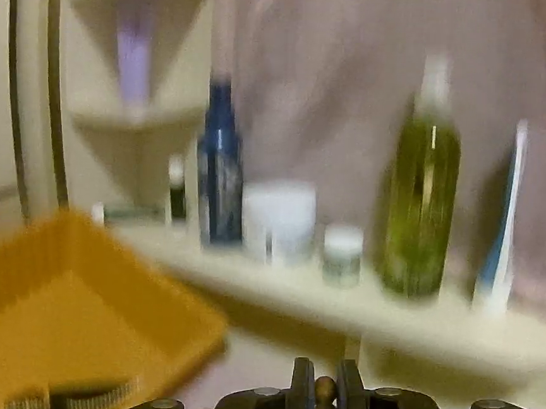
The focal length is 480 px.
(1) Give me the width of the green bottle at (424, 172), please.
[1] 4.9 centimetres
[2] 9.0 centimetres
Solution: 1
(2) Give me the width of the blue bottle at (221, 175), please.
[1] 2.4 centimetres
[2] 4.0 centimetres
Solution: 2
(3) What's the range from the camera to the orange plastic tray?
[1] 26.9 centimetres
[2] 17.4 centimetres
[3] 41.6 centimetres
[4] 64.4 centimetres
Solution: 3
